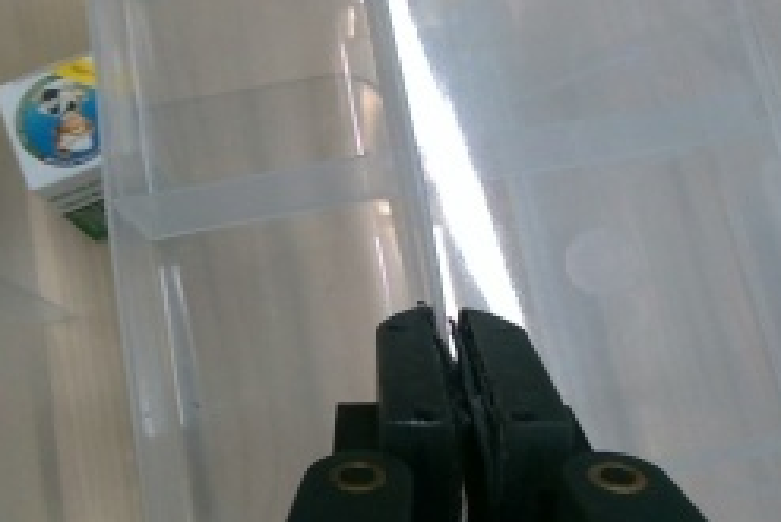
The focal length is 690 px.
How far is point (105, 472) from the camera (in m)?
0.286
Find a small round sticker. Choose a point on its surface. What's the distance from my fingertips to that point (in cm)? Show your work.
Where the fingertips would meet: pixel (438, 375), depth: about 11.2 cm
Small round sticker: pixel (58, 109), depth: about 24.6 cm
Ahead = object depth - fingertip depth = 24.6 - 11.2 = 13.4 cm
Right of the fingertips: about -12.6 cm
Down from the fingertips: about -8.6 cm
Distance = sqrt(ahead^2 + right^2 + down^2) = sqrt(13.4^2 + (-12.6)^2 + (-8.6)^2) = 20.3 cm
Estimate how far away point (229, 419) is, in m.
0.292
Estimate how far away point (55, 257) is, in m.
0.302
